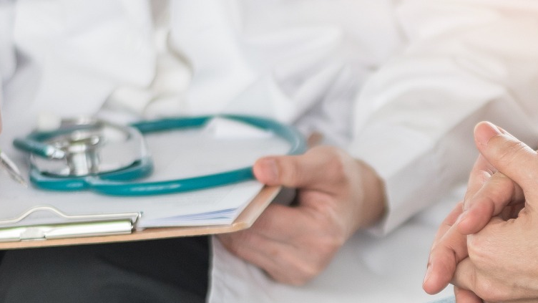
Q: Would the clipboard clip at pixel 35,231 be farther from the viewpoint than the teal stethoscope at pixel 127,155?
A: no
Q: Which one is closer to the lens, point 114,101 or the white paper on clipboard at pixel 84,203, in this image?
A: white paper on clipboard at pixel 84,203
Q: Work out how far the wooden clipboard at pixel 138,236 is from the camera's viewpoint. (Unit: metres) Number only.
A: 0.839
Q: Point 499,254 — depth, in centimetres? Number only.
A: 80.3
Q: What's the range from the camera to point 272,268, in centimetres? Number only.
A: 101.0
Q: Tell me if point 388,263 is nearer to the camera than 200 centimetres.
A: yes
